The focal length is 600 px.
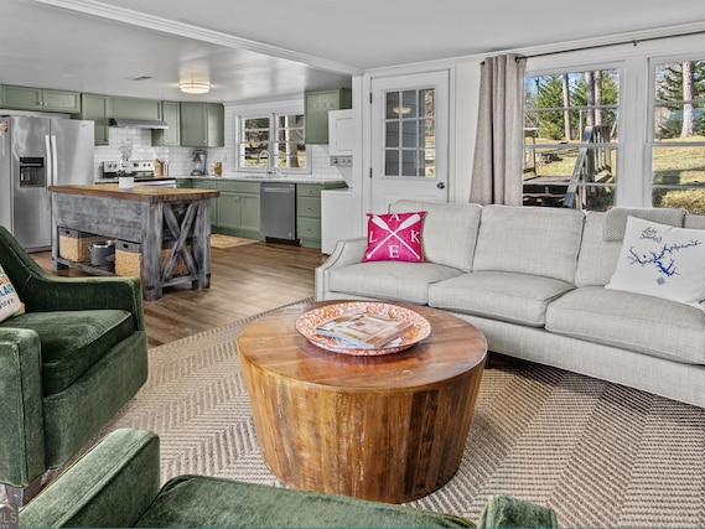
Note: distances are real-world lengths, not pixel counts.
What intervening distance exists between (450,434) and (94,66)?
18.6 ft

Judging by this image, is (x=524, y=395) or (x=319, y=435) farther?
(x=524, y=395)

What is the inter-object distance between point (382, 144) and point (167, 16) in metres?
2.73

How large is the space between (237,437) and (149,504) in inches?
51.5

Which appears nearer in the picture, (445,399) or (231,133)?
(445,399)

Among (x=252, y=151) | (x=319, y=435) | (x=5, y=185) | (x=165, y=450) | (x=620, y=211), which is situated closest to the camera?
(x=319, y=435)

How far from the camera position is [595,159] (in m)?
5.04

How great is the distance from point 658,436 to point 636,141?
2881mm

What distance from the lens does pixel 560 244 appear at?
148 inches

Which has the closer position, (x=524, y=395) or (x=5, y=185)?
(x=524, y=395)

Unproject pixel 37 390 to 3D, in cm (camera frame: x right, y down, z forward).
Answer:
(-104, 42, 195)

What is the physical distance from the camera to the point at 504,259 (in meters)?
3.94

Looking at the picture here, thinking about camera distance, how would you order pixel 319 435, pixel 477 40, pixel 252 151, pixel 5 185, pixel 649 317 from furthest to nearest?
1. pixel 252 151
2. pixel 5 185
3. pixel 477 40
4. pixel 649 317
5. pixel 319 435

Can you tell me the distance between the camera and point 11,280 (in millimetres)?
2736

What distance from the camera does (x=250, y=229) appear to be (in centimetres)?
880

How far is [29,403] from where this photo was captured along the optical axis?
6.28ft

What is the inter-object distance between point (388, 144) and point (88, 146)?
4.36 m

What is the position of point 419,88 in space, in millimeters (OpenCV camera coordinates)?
(652, -1720, 5888)

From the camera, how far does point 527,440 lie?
254 centimetres

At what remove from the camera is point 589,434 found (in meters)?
2.61

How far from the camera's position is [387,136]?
20.3 feet

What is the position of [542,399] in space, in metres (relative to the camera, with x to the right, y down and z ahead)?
(0.94, 0.67, 3.00)

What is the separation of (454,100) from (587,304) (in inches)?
123
